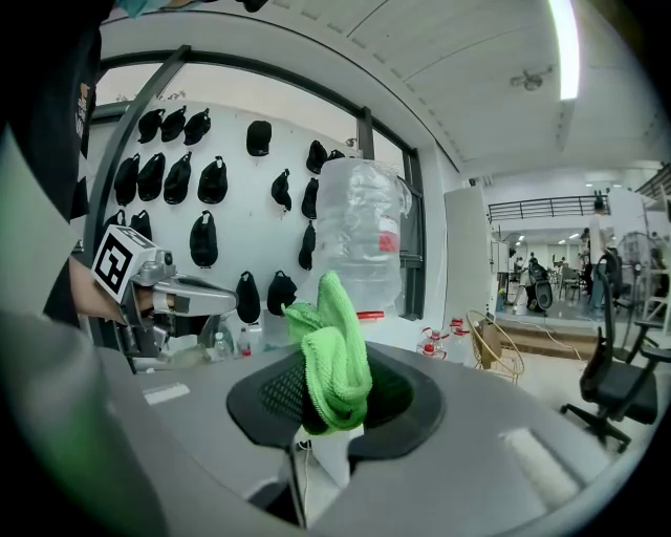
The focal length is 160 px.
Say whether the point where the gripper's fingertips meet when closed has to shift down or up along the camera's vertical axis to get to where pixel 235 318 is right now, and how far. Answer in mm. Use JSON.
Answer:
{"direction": "down", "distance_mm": 282}

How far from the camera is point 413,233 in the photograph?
5.310 feet

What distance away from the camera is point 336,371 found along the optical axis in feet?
0.26

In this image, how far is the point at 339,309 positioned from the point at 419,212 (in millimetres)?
1970

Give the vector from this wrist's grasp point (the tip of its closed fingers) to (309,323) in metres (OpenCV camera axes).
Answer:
(-0.014, -0.010, 0.005)

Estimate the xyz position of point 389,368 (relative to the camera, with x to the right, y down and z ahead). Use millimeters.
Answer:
(26, 52, 69)

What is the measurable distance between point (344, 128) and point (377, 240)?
4.600 ft

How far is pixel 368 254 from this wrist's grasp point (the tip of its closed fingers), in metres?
0.30

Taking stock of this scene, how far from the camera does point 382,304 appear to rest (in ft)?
1.41

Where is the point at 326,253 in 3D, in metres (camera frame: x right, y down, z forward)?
(-0.031, -0.031, 0.429)

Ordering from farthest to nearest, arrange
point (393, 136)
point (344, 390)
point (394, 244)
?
point (393, 136) > point (394, 244) > point (344, 390)

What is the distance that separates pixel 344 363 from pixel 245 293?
79.5cm

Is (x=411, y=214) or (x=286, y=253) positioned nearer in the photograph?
(x=286, y=253)

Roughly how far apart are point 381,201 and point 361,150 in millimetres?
1193

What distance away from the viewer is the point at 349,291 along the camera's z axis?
39.9 cm

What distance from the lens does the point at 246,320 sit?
74.9 centimetres

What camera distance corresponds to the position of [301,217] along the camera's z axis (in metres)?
0.95

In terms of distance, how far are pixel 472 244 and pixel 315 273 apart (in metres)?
1.64

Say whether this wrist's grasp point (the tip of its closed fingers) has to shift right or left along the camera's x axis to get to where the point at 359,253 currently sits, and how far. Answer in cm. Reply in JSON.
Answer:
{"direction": "right", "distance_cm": 5.9}

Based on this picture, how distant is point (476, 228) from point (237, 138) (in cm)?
206.9

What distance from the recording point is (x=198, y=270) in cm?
63.5

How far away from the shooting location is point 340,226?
1.295 feet

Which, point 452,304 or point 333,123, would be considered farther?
point 452,304

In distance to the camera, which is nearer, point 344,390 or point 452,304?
point 344,390

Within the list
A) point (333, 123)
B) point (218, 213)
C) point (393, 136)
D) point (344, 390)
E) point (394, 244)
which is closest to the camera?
point (344, 390)

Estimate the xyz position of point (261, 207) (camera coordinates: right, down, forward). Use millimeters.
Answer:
(-426, -323, 807)

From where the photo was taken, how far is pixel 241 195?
0.74 metres
